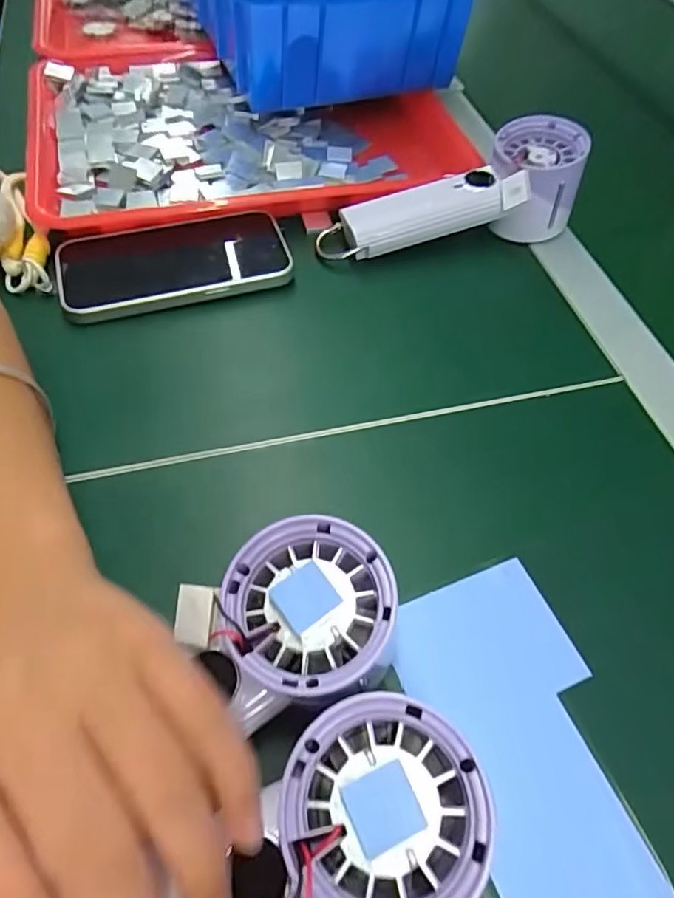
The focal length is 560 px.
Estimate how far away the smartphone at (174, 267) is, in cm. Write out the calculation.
Opposite edges: (57, 285), (288, 247)
True size across the line of sight ≈ 15.7 cm
Apparent size = √((288 - 57)² + (285 - 247)²) = 234 px
Depth = focal length · true size / apparent size = 560 · 15.7 / 234 = 37.6 cm
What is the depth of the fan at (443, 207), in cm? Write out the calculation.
Opposite edges: (316, 237), (571, 212)
True size across the line of sight ≈ 18.6 cm
Apparent size = √((571 - 316)² + (237 - 212)²) = 256 px
Depth = focal length · true size / apparent size = 560 · 18.6 / 256 = 40.7 cm
